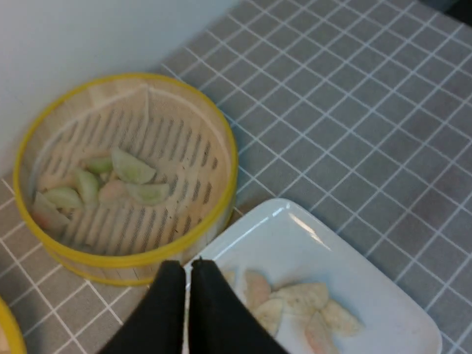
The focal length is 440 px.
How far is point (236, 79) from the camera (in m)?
0.67
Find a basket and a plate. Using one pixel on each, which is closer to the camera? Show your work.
Basket: pixel (140, 113), depth ≈ 57.5 cm
Plate: pixel (278, 242), depth ≈ 51.0 cm
Comparison: 51.0 < 57.5
Closer: plate
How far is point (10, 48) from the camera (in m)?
0.49
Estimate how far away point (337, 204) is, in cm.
54.9
